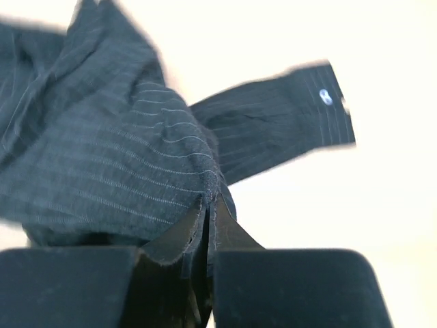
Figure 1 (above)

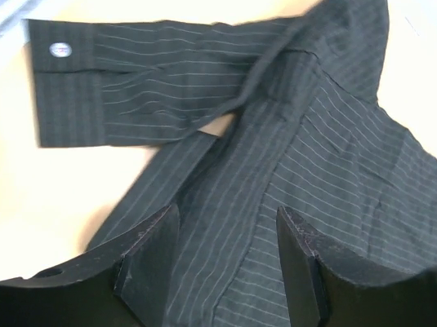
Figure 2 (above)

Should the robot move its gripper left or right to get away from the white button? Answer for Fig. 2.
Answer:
right
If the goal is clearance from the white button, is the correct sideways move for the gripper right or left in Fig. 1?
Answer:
left
